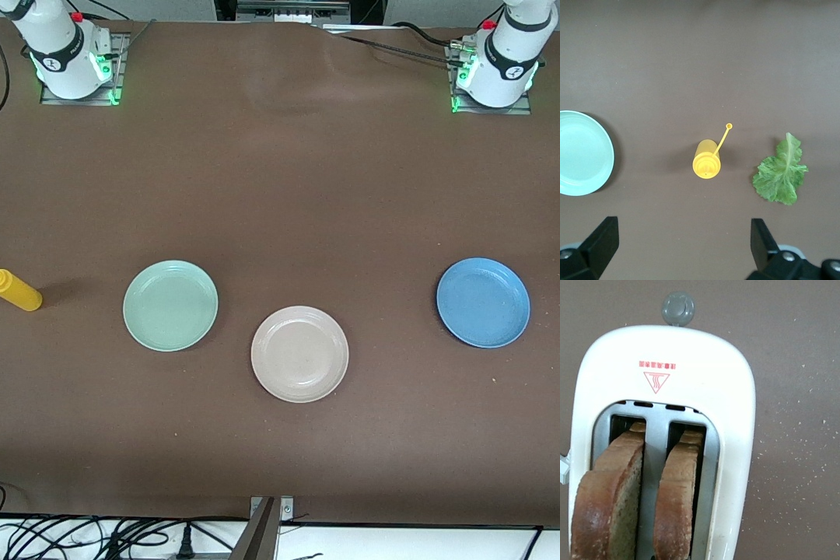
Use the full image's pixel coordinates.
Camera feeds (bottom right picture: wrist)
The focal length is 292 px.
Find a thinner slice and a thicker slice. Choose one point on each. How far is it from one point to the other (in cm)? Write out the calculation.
Thinner slice: at (676, 497), depth ≈ 13.7 cm
Thicker slice: at (607, 512), depth ≈ 13.3 cm
Gap in the image plane ≈ 3.3 cm
Depth gap = 13.7 - 13.3 = 0.4 cm
Total distance = √(gap in the image plane² + depth gap²) = √(3.3² + 0.4²) = 3.3 cm
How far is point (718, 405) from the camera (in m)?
0.184
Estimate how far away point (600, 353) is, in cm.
18.7
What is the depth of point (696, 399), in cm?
18.5
